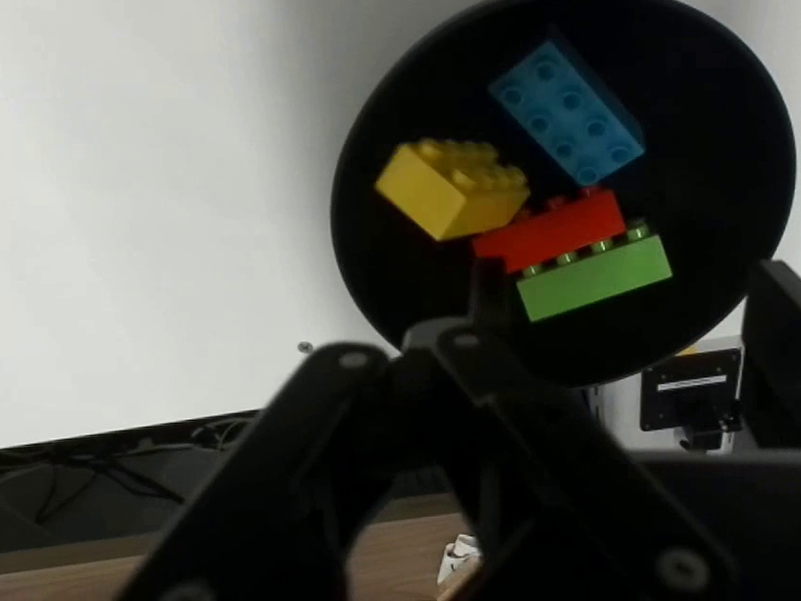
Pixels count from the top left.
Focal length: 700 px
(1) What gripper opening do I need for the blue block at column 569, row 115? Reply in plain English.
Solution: A grasp on the blue block at column 569, row 115 requires a jaw opening of about 1.3 inches.
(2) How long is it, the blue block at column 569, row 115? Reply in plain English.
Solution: The real-world length of the blue block at column 569, row 115 comes to approximately 2.3 inches.
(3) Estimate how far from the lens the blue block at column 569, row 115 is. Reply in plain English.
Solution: The distance between the lens and the blue block at column 569, row 115 is 10.3 inches.
